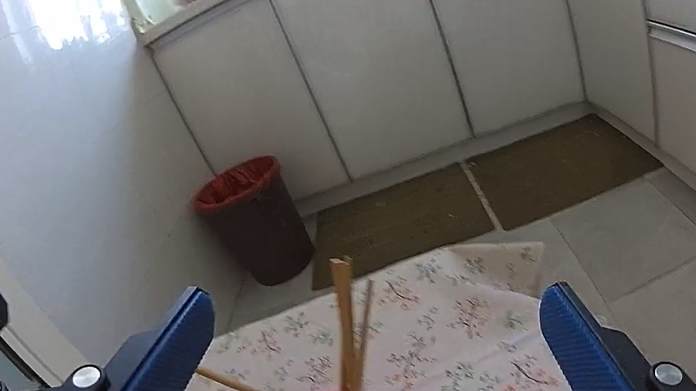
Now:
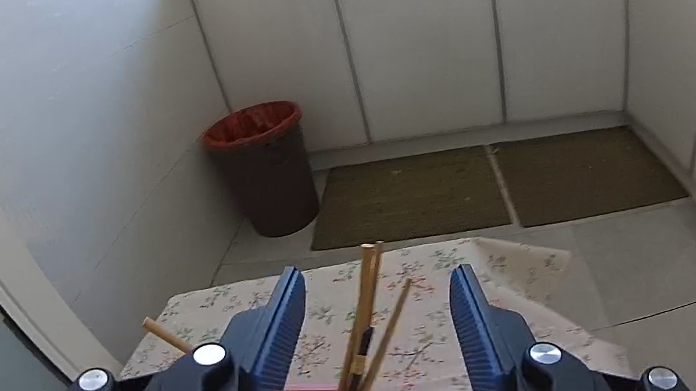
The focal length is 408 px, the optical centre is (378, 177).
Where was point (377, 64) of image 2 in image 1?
[343, 105]
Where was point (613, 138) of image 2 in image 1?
[581, 129]
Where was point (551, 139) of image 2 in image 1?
[521, 142]
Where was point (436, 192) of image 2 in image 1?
[420, 215]
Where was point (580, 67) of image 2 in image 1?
[534, 69]
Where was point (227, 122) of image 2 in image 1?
[213, 185]
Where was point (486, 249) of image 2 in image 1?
[462, 254]
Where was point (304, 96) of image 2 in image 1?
[281, 148]
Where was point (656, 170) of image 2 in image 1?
[626, 149]
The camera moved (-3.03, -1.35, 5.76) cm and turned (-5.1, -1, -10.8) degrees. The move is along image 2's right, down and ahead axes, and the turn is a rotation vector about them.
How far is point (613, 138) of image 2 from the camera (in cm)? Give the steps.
In image 1: (581, 129)
Lens distortion: too large to triangulate
Depth by eye ≈ 111.5 cm
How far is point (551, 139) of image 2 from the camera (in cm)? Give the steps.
In image 1: (521, 142)
Lens distortion: too large to triangulate
Depth by eye ≈ 118.4 cm
